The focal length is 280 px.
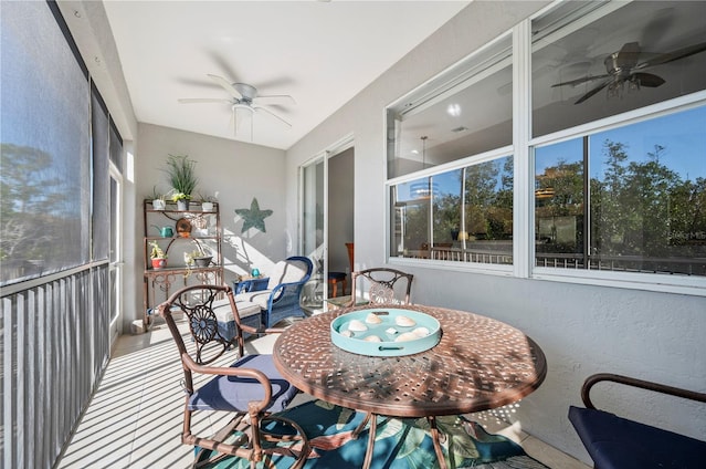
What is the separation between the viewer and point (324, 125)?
435 cm

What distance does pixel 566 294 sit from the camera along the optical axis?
167 centimetres

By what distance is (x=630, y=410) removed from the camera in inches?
56.6

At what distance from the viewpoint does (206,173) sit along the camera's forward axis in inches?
193

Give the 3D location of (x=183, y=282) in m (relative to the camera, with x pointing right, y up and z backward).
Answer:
(-2.80, -0.80, -4.64)

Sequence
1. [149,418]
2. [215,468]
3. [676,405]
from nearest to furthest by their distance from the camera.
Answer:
[676,405], [215,468], [149,418]

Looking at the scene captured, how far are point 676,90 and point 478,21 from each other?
133 cm

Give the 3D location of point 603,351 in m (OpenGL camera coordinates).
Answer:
(1.37, -0.64, -1.52)

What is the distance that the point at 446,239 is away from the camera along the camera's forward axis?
100 inches

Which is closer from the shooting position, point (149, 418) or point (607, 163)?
point (607, 163)

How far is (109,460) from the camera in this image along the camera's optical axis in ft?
5.37

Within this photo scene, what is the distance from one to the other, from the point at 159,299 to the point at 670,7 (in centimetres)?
603

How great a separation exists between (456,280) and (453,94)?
1.67m

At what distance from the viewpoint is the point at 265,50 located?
2.68m

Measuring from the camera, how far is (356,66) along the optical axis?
2967 mm

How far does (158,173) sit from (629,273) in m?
5.60

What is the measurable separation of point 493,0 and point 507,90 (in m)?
0.62

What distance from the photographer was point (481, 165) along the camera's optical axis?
7.27ft

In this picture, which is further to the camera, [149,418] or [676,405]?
[149,418]

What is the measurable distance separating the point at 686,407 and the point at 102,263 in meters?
4.13

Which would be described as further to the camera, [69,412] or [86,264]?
[86,264]

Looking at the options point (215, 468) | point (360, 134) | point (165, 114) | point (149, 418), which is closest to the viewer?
point (215, 468)

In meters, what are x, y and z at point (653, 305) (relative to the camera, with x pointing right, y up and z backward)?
(1.48, -0.35, -1.37)
